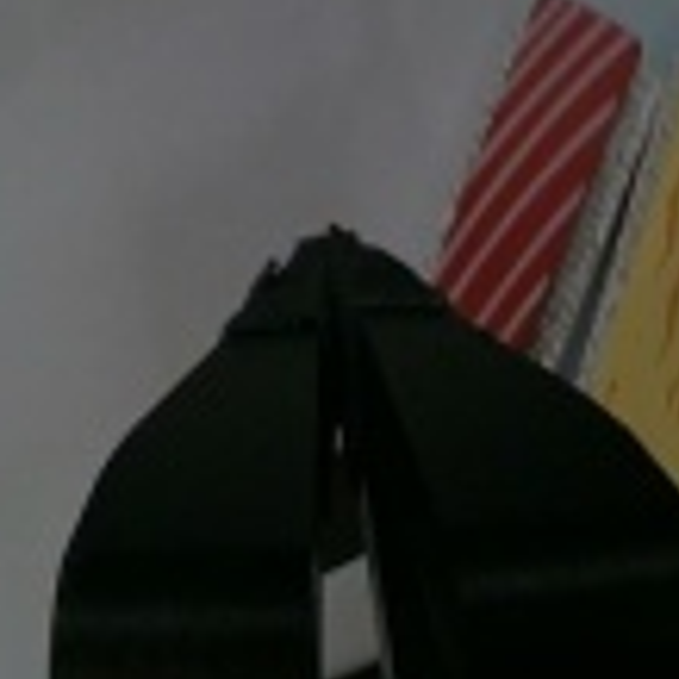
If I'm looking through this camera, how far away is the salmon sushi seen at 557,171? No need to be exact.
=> Somewhere near 10 inches.
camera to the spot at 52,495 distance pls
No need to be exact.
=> 12 inches.
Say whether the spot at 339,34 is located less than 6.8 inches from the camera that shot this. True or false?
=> False
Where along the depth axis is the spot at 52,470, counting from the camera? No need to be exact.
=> Roughly 12 inches from the viewpoint.
